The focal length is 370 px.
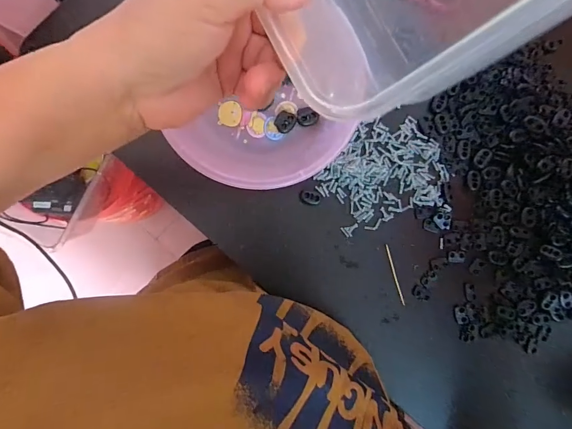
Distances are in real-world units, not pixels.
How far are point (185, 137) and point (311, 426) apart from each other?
255 mm

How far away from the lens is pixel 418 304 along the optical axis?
1.231ft

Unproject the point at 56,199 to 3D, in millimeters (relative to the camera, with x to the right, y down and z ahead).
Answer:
(-419, -28, 667)

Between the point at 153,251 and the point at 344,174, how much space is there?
2.758 feet

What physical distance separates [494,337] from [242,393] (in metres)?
0.296

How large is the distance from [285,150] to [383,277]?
0.164 m

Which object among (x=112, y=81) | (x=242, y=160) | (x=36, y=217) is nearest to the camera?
(x=112, y=81)

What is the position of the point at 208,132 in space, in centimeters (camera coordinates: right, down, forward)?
(-7.4, -7.9, 35.3)

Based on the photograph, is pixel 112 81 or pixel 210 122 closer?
pixel 112 81

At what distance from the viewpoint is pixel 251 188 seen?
1.097 feet

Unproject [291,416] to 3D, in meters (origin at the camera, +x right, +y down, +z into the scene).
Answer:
(0.004, 0.130, 0.235)

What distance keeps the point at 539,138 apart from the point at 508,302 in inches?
6.75

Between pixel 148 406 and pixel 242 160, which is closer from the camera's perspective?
pixel 148 406

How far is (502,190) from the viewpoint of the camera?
0.381 meters

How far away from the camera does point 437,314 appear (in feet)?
1.237

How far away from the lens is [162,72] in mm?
172

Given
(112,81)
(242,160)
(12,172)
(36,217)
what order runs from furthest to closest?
(36,217)
(242,160)
(12,172)
(112,81)

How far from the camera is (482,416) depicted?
14.38 inches

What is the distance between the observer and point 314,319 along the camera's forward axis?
0.334 meters

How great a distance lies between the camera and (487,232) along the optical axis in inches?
15.01

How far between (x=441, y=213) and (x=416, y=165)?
0.184 ft

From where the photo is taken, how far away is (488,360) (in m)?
0.369

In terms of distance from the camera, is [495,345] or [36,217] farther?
[36,217]
